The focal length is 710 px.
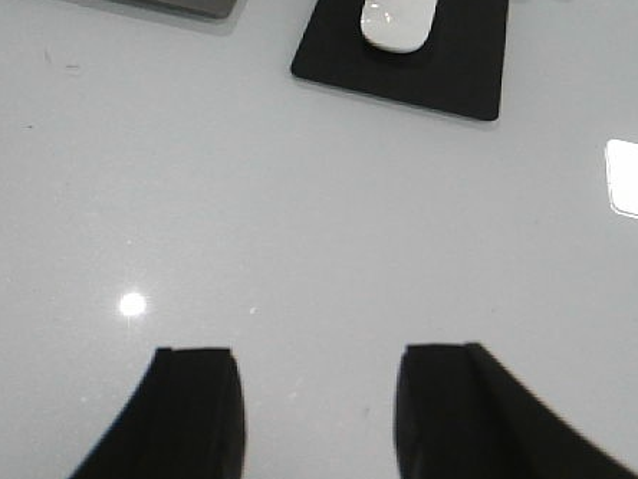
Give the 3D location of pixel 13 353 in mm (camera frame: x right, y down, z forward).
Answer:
(-160, 59, 373)

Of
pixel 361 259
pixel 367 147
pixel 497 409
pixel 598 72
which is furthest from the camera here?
pixel 598 72

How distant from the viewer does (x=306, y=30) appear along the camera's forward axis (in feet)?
1.89

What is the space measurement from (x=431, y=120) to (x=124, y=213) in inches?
9.35

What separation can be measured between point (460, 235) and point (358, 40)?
0.673 ft

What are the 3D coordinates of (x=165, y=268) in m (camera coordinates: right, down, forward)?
(-0.091, 0.017, 0.418)

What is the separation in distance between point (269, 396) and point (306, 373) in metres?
0.03

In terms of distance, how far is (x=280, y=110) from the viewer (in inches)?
20.32

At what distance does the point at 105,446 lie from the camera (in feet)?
0.28

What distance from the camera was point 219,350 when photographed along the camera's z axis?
4.28 inches

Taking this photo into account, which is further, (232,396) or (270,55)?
(270,55)

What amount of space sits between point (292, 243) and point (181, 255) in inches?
2.68

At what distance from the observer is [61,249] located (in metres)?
0.42

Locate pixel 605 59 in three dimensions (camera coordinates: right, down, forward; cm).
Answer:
(24.4, -15.3, 60.7)

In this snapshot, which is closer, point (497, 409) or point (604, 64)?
point (497, 409)

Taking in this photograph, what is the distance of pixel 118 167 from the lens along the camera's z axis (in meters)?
0.46

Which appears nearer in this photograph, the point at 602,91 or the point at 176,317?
the point at 176,317

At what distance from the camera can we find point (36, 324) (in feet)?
1.26

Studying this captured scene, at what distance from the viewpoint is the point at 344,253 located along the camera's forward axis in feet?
1.45

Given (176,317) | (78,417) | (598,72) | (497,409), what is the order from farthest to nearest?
(598,72) → (176,317) → (78,417) → (497,409)

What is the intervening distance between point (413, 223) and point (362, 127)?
3.65 inches

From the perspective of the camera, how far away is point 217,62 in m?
0.54

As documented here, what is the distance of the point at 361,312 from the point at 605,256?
17.3 centimetres
